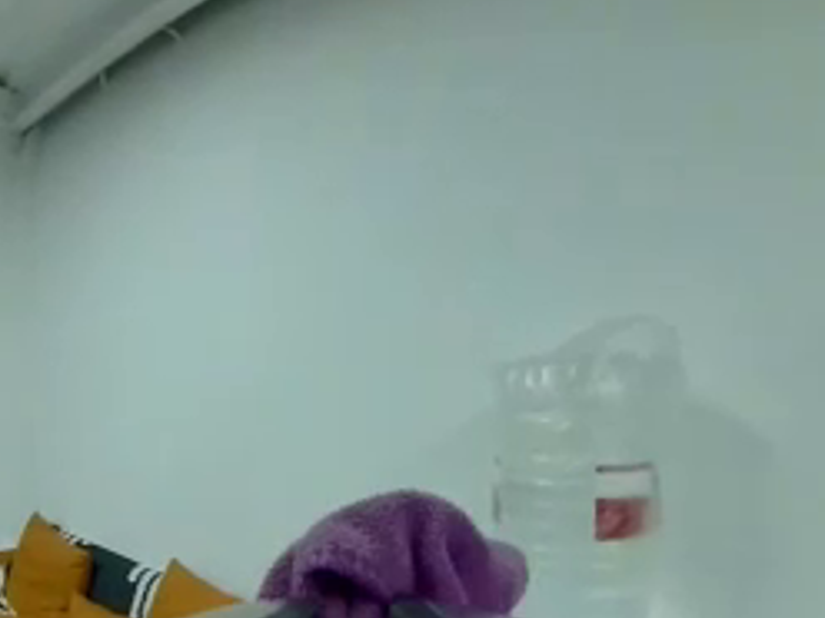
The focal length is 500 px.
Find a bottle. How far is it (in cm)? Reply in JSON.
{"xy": [583, 416], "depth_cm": 66.5}
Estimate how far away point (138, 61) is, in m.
2.110
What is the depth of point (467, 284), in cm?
115.8
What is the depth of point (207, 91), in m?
1.778
